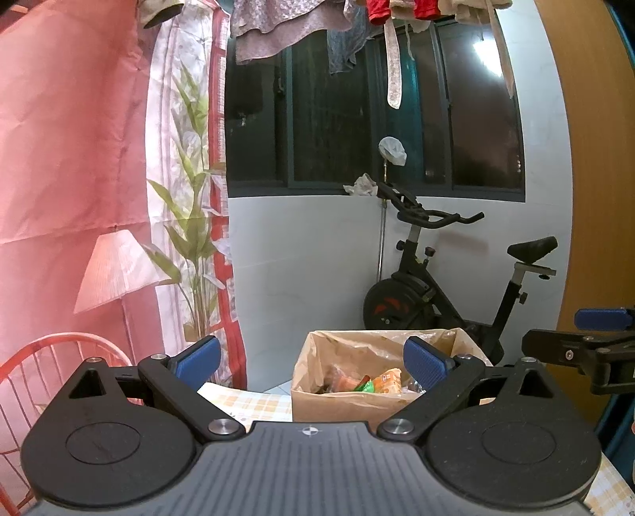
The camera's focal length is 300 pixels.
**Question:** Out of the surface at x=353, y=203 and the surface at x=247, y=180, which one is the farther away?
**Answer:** The surface at x=353, y=203

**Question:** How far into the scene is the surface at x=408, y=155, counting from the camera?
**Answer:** 1.78 m

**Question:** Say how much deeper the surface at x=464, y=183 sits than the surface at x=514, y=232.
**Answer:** 0.28 m

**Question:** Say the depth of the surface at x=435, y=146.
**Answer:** 1.63 m

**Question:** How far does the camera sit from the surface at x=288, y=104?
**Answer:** 1.41 m

